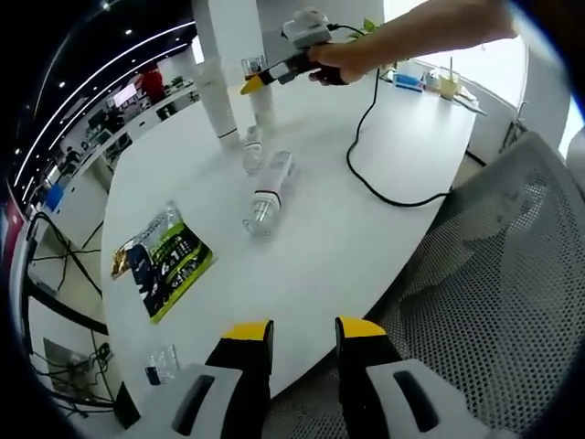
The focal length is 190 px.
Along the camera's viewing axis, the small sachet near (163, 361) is 13 centimetres out.
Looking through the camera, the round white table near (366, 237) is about 19 centimetres away.
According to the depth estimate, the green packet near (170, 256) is 20 centimetres from the camera.
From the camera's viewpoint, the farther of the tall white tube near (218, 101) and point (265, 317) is the tall white tube near (218, 101).
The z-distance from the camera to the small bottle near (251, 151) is 28 centimetres.
